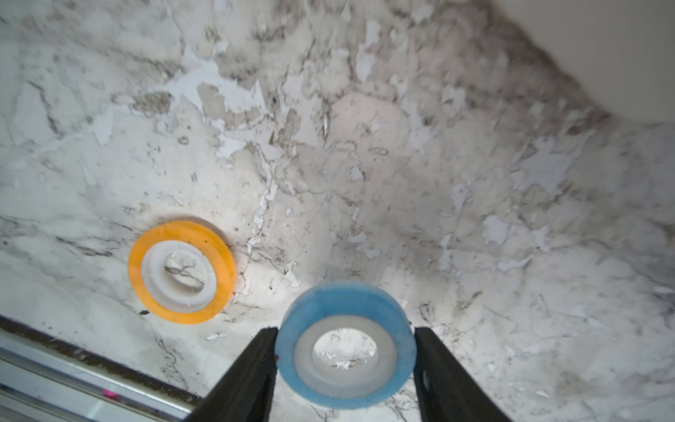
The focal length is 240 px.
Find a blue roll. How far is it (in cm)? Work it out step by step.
Pixel: (336, 305)
Opposite edges: (275, 345), (415, 345)
Size in pixels = 415 − 275 = 140 px
Physical size ≈ 4.8 cm
Depth = focal length × physical size / size in pixels = 240 × 4.8 / 140 = 8.2 cm
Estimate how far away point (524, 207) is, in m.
0.119
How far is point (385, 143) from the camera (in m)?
0.112
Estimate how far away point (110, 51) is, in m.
0.104
